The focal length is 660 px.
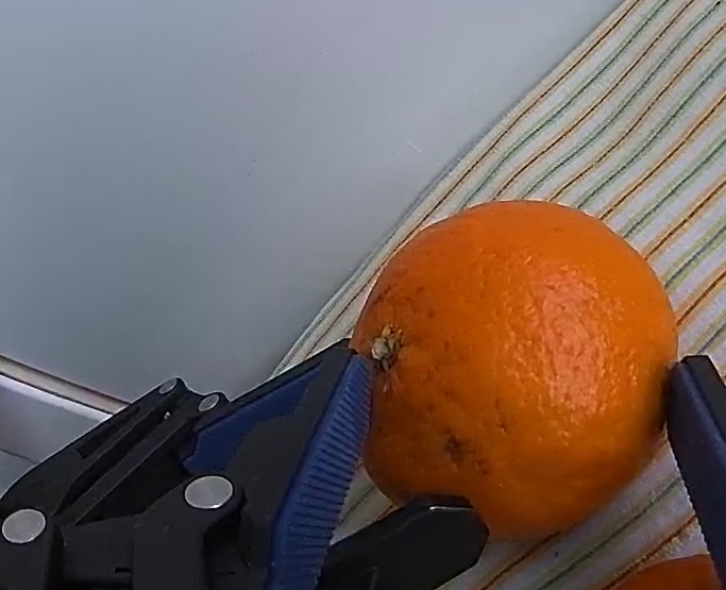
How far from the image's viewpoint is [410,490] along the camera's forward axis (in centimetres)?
11.5

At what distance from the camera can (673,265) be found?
0.140 metres

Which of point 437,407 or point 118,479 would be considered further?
point 118,479

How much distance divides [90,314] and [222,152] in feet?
0.228

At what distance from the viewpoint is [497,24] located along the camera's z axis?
0.166 meters

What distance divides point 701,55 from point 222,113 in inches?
5.12

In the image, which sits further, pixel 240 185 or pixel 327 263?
pixel 327 263

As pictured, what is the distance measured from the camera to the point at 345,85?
167 mm

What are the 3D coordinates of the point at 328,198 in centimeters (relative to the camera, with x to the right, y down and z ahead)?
(-1.0, -2.8, 19.1)

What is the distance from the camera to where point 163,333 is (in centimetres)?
20.8

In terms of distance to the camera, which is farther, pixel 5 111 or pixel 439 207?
pixel 439 207

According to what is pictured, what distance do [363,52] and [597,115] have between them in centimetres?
6.9

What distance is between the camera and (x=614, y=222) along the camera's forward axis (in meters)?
0.156

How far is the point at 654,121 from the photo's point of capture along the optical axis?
0.157m

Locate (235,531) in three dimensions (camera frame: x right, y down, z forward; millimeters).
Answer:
(-17, 30, 79)

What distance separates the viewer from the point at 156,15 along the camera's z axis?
13.8cm

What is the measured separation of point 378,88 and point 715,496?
5.23 inches

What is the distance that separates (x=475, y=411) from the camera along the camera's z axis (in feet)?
0.332

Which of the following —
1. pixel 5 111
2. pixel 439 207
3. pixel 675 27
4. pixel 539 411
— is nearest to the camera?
pixel 539 411

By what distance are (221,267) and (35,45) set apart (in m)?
0.087

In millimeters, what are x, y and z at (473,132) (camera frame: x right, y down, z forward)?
(33, -49, 189)

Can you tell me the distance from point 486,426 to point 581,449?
16mm

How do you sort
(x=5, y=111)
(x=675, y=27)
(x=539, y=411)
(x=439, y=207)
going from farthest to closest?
1. (x=439, y=207)
2. (x=675, y=27)
3. (x=5, y=111)
4. (x=539, y=411)
